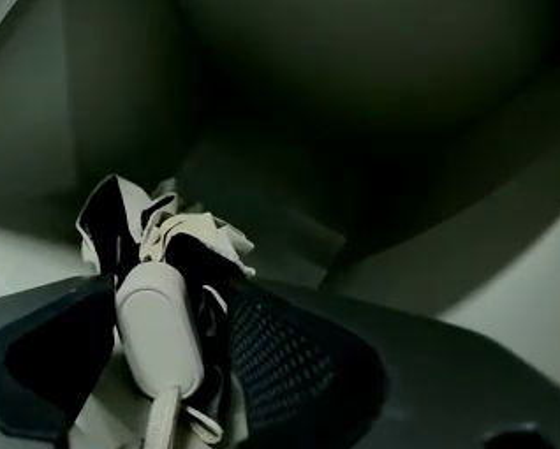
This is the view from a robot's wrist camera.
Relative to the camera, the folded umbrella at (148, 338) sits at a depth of 9.2 centimetres.
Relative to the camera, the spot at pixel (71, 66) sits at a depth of 13.1 centimetres.
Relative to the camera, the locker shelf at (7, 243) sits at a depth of 10.5 centimetres.
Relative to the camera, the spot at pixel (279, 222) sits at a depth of 42.0 centimetres.
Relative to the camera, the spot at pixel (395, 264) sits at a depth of 25.2 centimetres.
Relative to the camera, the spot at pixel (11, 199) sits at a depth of 13.9 centimetres.
